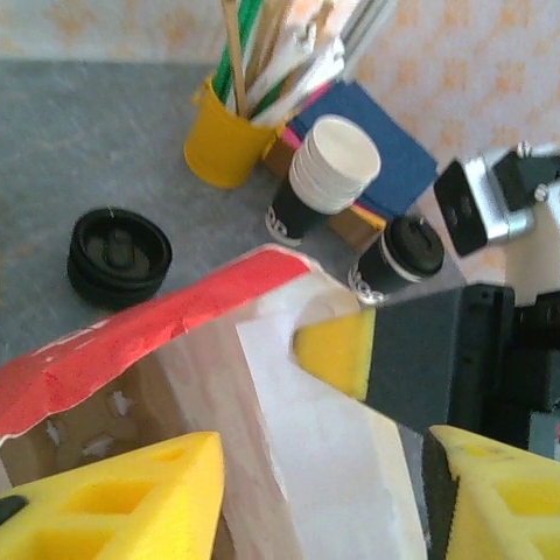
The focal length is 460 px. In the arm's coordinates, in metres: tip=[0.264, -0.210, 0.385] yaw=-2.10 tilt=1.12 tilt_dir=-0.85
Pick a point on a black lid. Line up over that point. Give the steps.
Black lid: pixel (119, 251)
Spot straight below the gripper: (79, 542)
Gap right in the image ≈ -0.031 m (measured in the arm's xy plane; from this camera angle, the point appears right of the landing spot)
Gap up in the image ≈ 0.238 m
Image right, in the arm's axes = (cos(yaw), sin(yaw)) = (cos(-2.10), sin(-2.10)) = (-0.505, -0.863)
Image up, in the arm's axes = (-sin(yaw), cos(yaw)) = (0.863, -0.505)
Move = gap right * image right + gap up * image up = -0.031 * (-0.505, -0.863) + 0.238 * (0.863, -0.505) = (0.221, -0.093) m
Goal = tip + move = (0.264, -0.210) + (0.221, -0.093) = (0.485, -0.303) m
Distance to move = sqrt(0.221^2 + (-0.093)^2) = 0.240 m
Already lined up (within 0.02 m)? 0.240 >= 0.02, so no
